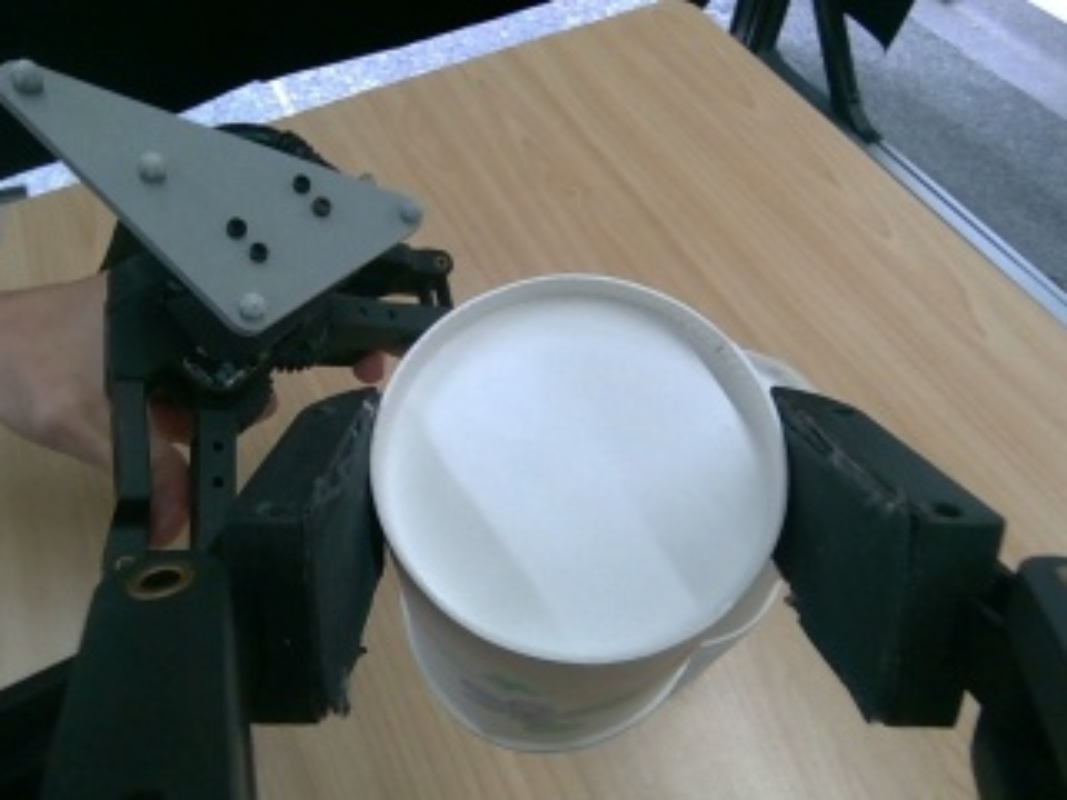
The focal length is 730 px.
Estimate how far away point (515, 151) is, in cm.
50.3
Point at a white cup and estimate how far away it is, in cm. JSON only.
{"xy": [581, 445], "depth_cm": 9.1}
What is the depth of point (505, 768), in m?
0.304
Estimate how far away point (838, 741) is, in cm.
30.7
